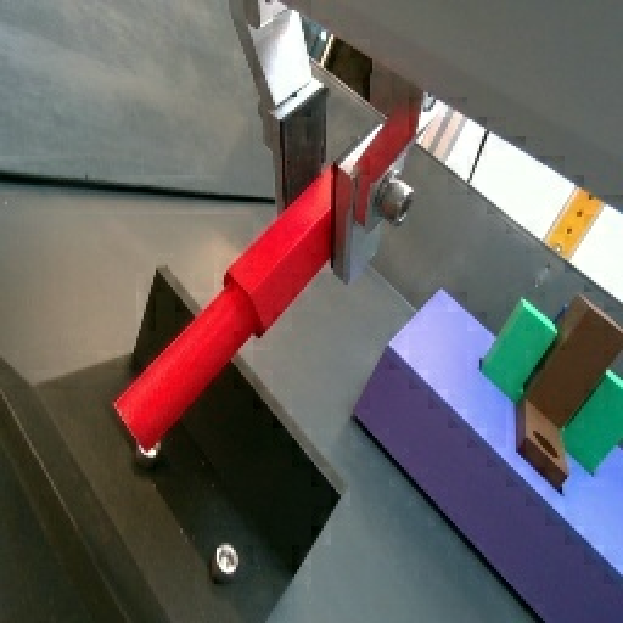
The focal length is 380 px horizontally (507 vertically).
**Question:** What's the camera-distance offset of the surface at (x=247, y=176) beyond the surface at (x=122, y=125)? Tell me briefly.
**Answer:** Close to 5.7 inches.

**Question:** Guess how far the surface at (x=436, y=500) is from the lens. Tell me briefly.
**Answer:** Roughly 10.2 inches.

**Question:** What depth does the camera see the surface at (x=402, y=315) at? Tell me briefly.
**Answer:** The camera is 19.7 inches from the surface at (x=402, y=315).

**Question:** Is the surface at (x=195, y=422) more than 3 inches from where the picture was taken?
**Answer:** yes

**Question:** I want to know how far the surface at (x=195, y=422) is from the surface at (x=402, y=315). Tell me briefly.
**Answer:** About 14.5 inches apart.

**Question:** Seen from the camera, which is farther off, the surface at (x=222, y=220) or the surface at (x=324, y=349)? Tell me briefly.
**Answer:** The surface at (x=222, y=220) is deeper.

**Question:** How distant is the surface at (x=436, y=500) from the surface at (x=247, y=176)? Tell me briefly.
**Answer:** About 13.9 inches.

